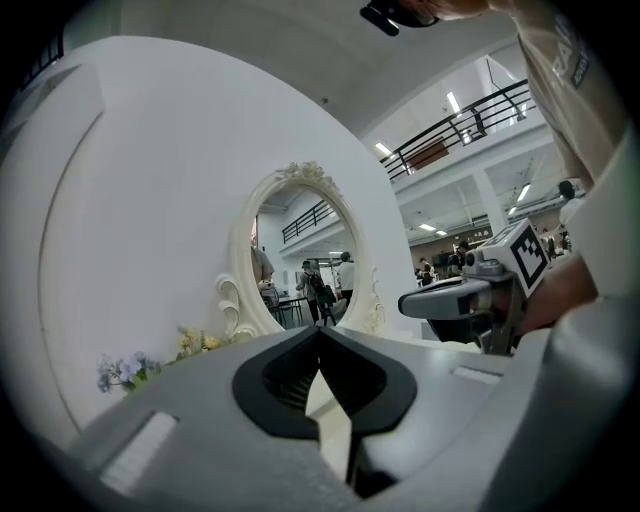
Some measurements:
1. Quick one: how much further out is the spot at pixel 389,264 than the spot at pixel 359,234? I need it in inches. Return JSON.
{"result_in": 6}
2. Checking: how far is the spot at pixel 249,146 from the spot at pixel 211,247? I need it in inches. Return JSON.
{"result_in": 17}
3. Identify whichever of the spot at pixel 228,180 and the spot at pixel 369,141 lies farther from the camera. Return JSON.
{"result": "spot at pixel 369,141"}
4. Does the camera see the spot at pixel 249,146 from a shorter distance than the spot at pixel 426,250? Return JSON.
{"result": true}
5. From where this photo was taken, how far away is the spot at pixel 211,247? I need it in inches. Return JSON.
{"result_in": 14}
